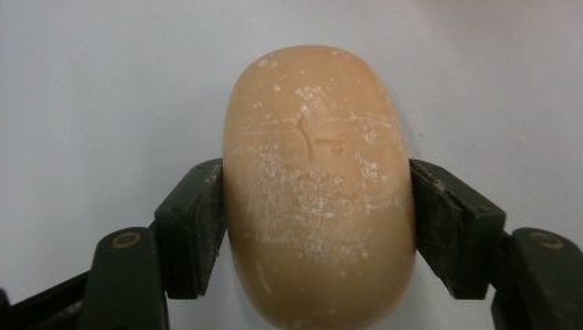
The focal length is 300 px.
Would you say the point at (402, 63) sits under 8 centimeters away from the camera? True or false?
False

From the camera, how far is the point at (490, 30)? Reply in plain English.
Depth: 12.6 centimeters.

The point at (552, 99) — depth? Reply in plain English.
The camera is 11.9 centimeters from the point at (552, 99).

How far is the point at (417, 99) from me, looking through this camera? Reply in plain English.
About 12.1 centimeters from the camera.

